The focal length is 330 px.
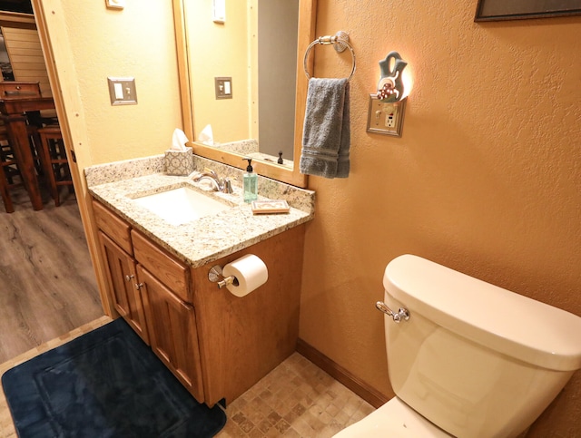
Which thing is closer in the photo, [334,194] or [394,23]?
[394,23]

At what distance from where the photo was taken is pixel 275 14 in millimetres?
1335

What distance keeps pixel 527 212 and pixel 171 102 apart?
1.68 metres

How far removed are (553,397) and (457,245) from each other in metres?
0.43

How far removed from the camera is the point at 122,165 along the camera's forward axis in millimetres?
1688

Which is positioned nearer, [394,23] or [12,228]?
[394,23]

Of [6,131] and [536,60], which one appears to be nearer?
[536,60]

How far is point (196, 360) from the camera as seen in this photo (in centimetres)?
125

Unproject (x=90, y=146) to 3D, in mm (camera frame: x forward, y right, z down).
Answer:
(1576, -948, -344)

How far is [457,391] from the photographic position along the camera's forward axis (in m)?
0.89

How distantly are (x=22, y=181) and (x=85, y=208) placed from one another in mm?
3099

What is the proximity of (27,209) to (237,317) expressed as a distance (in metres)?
3.21

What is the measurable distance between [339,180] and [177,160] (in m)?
0.96

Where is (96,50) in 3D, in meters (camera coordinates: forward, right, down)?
(1.48, -0.86, -0.75)

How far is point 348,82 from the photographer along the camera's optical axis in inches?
43.1

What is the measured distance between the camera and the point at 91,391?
1.48m

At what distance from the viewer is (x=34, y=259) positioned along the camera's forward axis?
8.24ft

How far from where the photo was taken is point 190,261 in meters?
1.03

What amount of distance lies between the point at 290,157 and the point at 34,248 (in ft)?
8.04

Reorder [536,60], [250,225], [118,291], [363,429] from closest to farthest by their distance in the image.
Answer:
[536,60] < [363,429] < [250,225] < [118,291]

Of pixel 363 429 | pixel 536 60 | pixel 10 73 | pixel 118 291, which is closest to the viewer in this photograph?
pixel 536 60

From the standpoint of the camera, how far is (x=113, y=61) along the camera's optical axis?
5.04 ft

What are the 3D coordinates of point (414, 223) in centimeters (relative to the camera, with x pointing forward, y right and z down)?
(111, 41, 2)
